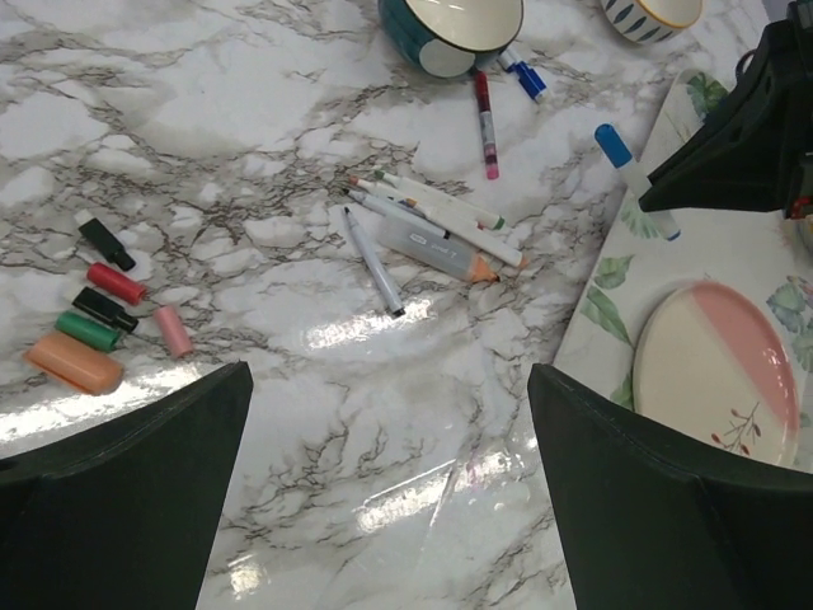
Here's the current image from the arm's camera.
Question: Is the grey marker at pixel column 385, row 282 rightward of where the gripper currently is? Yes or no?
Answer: No.

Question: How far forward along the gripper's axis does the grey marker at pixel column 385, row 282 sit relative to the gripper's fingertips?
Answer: 6.4 inches.

